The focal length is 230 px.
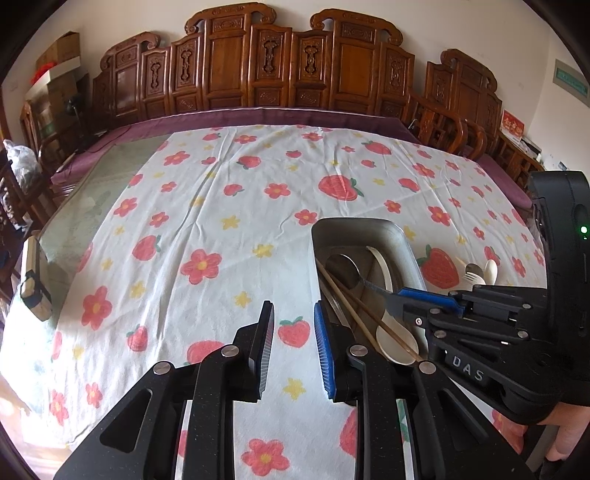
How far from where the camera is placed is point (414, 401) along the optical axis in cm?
6.0

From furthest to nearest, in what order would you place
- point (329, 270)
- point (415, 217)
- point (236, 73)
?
1. point (236, 73)
2. point (415, 217)
3. point (329, 270)

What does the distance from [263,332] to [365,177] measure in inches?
16.41

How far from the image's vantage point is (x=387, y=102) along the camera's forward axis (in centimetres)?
100.9

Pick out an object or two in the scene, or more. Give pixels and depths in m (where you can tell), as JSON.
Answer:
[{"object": "small box", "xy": [33, 288]}, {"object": "steel tray", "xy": [320, 230], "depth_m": 0.277}, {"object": "metal spoon", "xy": [341, 268], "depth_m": 0.288}]

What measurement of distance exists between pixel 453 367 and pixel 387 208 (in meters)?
0.342

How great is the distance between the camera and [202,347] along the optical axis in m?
0.217

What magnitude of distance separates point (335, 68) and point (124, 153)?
1.083 meters

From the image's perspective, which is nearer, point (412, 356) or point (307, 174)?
point (412, 356)

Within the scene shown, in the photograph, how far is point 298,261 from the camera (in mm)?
296

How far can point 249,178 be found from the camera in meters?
0.407

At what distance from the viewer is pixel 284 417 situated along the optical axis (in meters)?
0.179

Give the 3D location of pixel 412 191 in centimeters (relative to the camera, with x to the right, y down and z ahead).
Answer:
(24.6, -12.5, 41.9)

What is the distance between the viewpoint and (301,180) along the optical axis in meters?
0.409

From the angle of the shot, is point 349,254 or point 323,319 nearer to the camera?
point 323,319

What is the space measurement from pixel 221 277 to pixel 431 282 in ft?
0.953

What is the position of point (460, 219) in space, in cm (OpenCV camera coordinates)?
(34.7, -6.6, 38.1)

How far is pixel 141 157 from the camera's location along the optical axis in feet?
1.567
